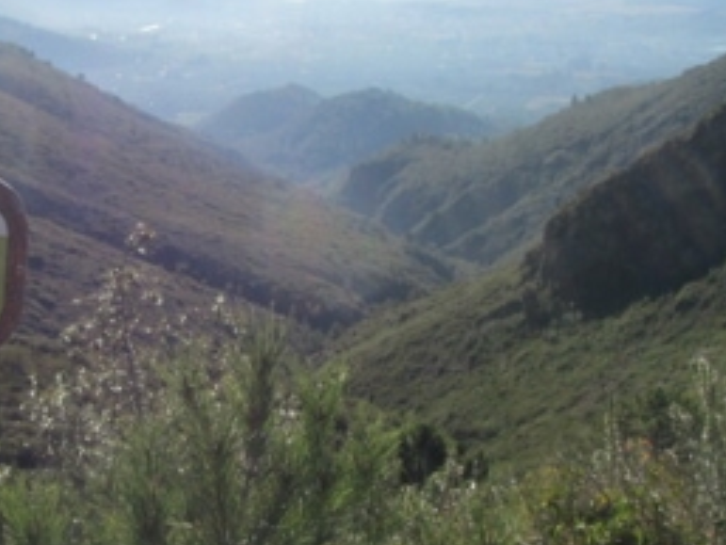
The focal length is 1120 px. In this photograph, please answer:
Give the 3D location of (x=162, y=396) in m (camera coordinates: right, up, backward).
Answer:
(-0.34, -0.21, -1.89)

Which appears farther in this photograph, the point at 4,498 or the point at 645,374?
the point at 645,374

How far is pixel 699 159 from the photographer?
50.0 metres

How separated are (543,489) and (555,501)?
0.32 m

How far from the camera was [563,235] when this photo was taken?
2074 inches

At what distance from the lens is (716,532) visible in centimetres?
397

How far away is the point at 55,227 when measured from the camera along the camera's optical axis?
6591 cm

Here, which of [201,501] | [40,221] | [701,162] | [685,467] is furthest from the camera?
[40,221]

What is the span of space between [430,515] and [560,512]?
2.01 m

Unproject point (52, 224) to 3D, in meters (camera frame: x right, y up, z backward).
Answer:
(-18.81, 2.92, -66.20)

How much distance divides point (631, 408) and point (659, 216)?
108 feet

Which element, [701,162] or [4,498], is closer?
[4,498]

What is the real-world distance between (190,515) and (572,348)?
45.6 metres

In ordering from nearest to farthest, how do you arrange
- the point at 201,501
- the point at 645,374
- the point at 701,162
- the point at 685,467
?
the point at 201,501, the point at 685,467, the point at 645,374, the point at 701,162

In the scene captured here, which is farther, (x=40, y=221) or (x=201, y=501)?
(x=40, y=221)

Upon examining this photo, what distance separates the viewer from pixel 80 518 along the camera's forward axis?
1859mm

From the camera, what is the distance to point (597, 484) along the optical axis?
4.52m

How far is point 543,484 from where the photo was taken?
15.9 feet

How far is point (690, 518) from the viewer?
412 centimetres

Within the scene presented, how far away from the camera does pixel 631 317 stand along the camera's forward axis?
154 feet

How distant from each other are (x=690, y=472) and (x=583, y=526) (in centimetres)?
90

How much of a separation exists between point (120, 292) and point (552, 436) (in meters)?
28.6

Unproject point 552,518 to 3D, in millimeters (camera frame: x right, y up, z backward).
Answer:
(681, -897, -4139)
